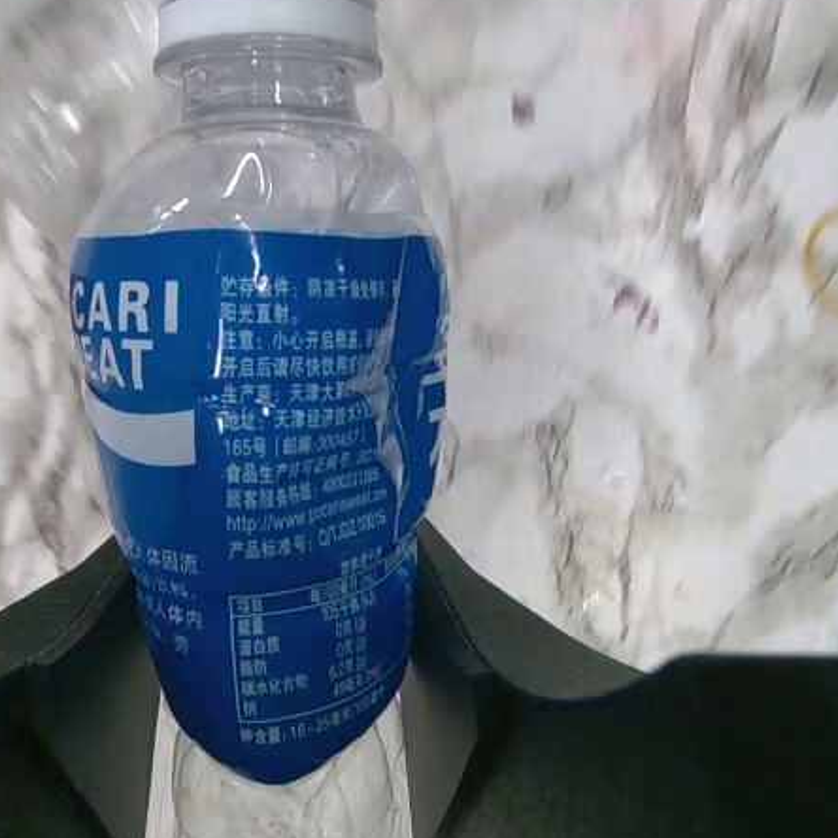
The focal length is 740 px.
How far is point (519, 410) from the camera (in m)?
0.28
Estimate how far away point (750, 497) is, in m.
0.27
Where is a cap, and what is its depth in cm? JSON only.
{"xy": [204, 4], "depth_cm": 9.9}
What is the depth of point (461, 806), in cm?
7.3
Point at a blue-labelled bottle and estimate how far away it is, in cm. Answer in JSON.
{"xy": [259, 297], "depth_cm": 8.7}
